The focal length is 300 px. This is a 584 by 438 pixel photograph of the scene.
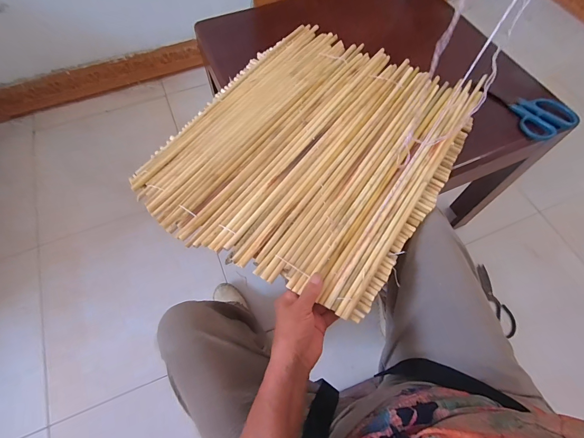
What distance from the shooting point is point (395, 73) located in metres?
0.578

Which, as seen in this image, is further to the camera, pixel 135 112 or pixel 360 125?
pixel 135 112

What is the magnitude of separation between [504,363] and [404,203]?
0.784 ft

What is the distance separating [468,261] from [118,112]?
46.93 inches

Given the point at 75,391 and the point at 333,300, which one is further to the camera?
the point at 75,391

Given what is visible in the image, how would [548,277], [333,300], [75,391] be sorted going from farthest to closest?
[548,277], [75,391], [333,300]

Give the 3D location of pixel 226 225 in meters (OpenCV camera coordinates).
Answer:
(-0.095, 0.009, 0.444)

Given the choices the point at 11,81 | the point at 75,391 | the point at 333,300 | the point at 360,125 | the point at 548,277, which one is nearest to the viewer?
the point at 333,300

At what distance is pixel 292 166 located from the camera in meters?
0.485

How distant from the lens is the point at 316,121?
0.528m

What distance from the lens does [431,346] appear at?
0.415 m

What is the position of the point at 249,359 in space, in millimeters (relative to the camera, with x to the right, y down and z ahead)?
(-58, 190, 412)

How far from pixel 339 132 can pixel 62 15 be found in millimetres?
957

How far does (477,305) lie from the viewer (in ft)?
1.351

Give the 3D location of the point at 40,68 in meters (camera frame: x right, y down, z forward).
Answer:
(-0.817, -0.489, 0.987)

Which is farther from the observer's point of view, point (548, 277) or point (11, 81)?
point (11, 81)

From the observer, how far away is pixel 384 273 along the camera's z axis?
1.343 feet

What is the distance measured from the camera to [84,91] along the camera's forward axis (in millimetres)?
1081

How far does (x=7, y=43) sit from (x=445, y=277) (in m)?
1.296

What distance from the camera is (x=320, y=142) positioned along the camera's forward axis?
506 millimetres

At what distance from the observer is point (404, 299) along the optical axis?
44.7 centimetres

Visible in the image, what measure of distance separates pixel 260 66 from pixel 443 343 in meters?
0.573

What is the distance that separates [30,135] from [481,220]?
59.95 inches
